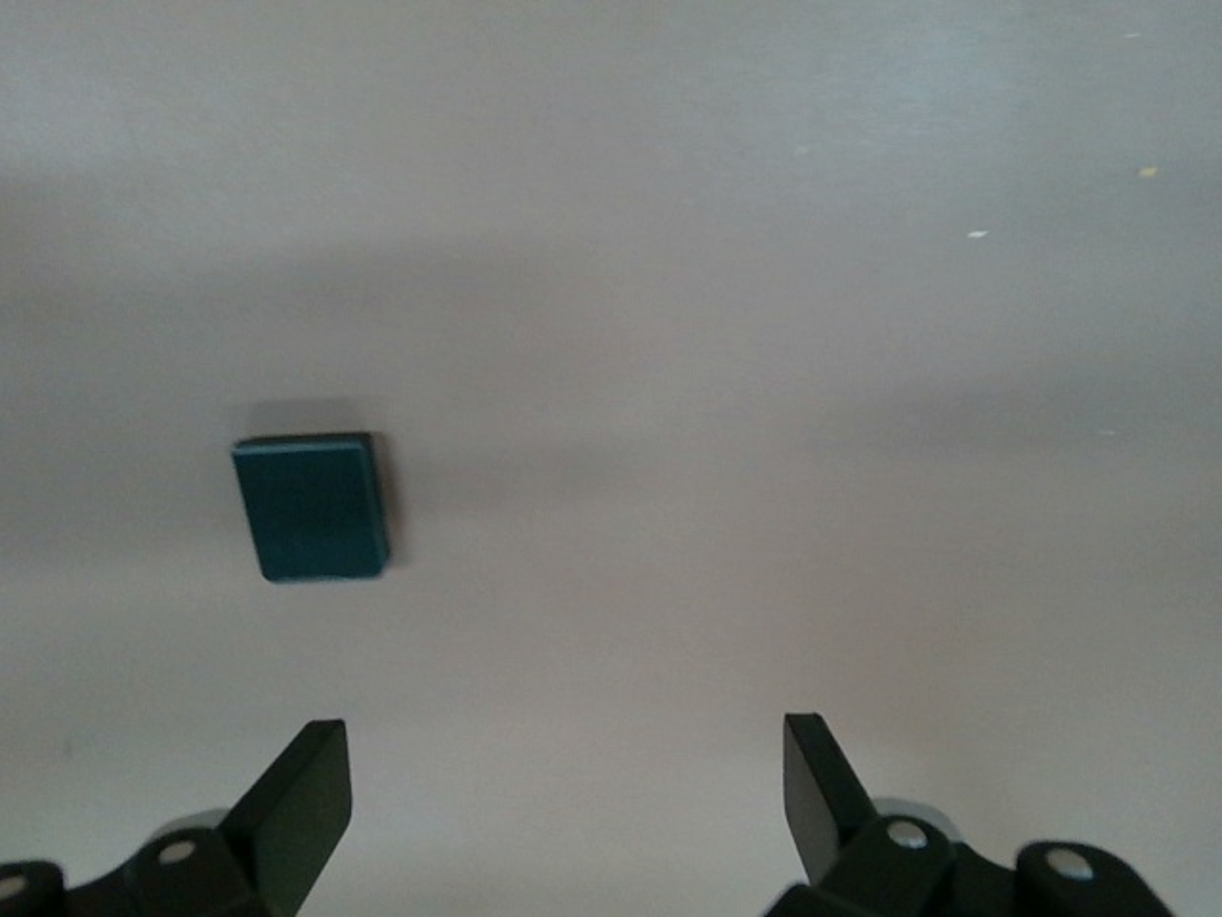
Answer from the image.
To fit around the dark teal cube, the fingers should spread 0.070 m.
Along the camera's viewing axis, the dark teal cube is 0.395 m out.
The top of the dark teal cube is 0.019 m above the table.
